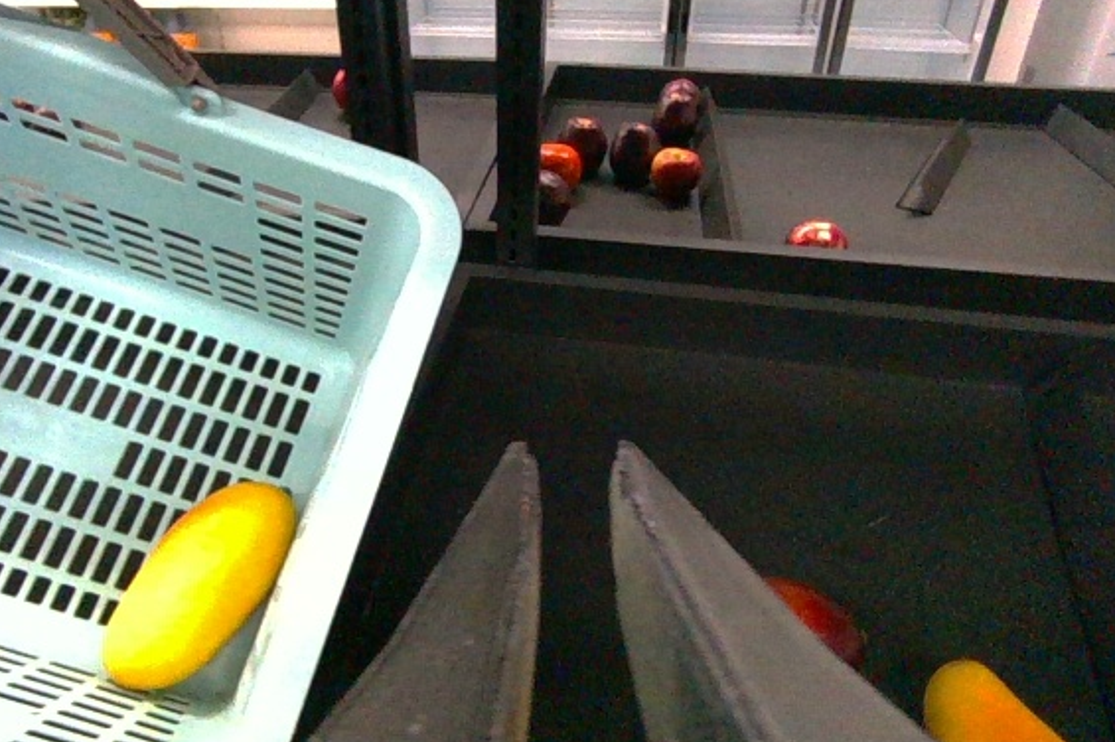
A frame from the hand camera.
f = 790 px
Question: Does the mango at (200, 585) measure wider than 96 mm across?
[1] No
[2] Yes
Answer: 1

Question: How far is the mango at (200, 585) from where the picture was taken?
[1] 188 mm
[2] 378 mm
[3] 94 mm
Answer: 2

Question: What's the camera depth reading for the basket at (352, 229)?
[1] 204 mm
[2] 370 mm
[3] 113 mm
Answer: 2

